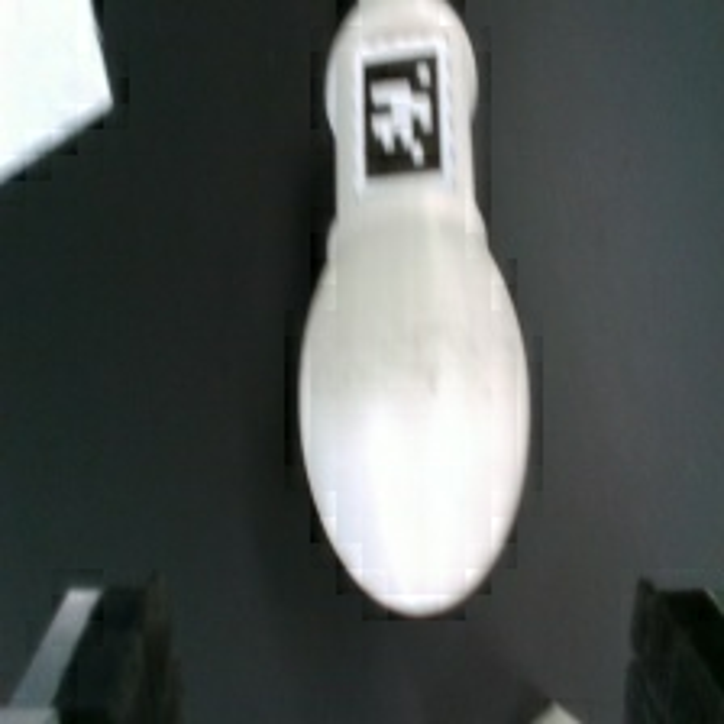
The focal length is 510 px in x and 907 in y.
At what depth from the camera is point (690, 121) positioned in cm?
18.1

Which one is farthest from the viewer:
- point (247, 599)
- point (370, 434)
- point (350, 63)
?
point (247, 599)

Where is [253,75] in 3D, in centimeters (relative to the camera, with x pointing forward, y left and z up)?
(17.9, 4.0, 5.5)

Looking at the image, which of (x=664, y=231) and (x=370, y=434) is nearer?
(x=370, y=434)

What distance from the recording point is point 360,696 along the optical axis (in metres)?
0.16

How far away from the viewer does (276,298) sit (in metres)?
0.17

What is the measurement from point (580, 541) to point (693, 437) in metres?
0.04

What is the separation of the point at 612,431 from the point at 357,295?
0.330ft

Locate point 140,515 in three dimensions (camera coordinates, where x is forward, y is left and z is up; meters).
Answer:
(0.163, 0.072, -0.028)

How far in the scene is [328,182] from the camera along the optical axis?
0.576ft

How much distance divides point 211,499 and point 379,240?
79mm

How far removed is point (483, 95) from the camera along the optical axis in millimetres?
180

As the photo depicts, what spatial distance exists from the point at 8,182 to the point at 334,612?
0.14m

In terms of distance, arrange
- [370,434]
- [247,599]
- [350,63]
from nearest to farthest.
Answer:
[370,434] → [350,63] → [247,599]

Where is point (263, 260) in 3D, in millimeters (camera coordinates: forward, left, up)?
(172, 35, 18)

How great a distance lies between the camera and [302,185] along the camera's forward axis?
0.17 meters

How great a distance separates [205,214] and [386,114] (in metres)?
0.07

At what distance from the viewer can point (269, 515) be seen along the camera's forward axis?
6.44 inches

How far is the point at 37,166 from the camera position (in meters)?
0.17

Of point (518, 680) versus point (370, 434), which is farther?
point (518, 680)

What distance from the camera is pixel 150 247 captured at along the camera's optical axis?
6.76 inches

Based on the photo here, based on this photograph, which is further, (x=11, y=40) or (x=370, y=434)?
(x=11, y=40)

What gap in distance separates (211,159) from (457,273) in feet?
0.32
